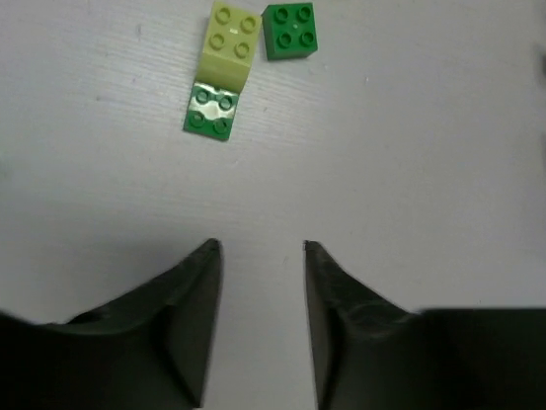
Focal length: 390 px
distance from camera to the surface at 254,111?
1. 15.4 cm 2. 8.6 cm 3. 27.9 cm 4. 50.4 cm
3.
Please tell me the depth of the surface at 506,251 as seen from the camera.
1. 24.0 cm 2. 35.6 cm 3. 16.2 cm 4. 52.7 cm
2.
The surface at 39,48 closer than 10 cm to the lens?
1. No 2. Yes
1.
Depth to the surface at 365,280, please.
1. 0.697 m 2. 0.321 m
2.
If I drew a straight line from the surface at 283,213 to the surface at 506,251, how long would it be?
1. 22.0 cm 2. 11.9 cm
1.
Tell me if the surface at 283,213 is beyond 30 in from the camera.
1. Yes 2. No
2.
